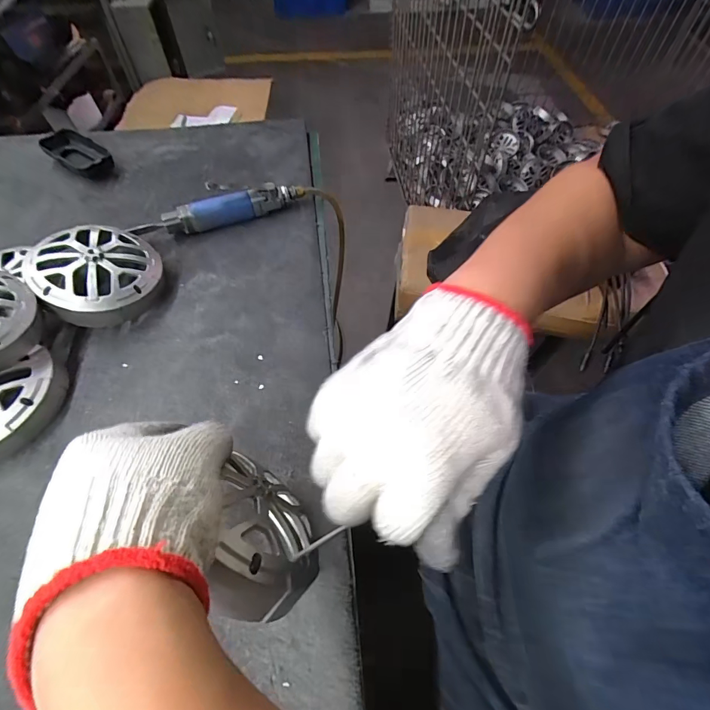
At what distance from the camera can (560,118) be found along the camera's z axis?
159.2cm

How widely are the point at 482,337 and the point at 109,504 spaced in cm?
18.9

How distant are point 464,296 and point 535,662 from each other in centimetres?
24.1

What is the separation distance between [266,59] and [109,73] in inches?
40.79

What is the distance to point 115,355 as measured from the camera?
0.39 meters

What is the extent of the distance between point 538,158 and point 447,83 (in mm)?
697

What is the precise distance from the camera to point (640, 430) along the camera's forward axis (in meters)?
0.21

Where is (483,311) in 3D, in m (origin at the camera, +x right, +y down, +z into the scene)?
(0.071, -0.024, 0.214)

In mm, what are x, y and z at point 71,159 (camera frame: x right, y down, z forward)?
(-410, -282, 559)

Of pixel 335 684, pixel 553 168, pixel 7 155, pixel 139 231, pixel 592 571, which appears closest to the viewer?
pixel 592 571

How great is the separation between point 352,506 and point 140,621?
0.318 feet

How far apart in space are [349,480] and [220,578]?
0.08 meters

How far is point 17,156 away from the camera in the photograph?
0.56 meters

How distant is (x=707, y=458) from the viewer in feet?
0.56

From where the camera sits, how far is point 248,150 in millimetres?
562

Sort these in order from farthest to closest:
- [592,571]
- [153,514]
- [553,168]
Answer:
[553,168]
[592,571]
[153,514]

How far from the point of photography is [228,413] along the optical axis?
1.175 feet

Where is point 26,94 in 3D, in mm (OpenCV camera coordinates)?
(-934, -742, 1100)

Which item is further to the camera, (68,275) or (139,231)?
(139,231)

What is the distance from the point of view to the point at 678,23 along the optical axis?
1.41 meters

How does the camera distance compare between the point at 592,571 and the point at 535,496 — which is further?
the point at 535,496

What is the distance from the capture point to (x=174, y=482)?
0.17 meters

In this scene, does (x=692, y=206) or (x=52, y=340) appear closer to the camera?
(x=692, y=206)
